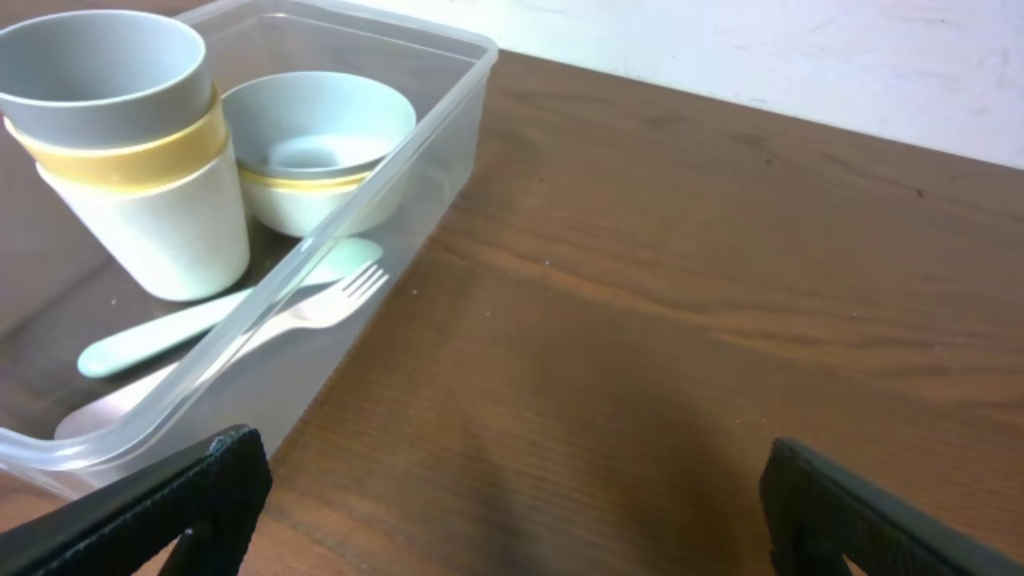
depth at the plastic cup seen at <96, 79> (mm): 218
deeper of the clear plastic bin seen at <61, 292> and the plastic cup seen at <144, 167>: clear plastic bin
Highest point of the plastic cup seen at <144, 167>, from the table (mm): 109
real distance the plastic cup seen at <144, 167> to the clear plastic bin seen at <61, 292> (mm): 141
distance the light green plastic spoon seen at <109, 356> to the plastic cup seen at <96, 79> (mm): 126
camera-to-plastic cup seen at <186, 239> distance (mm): 241
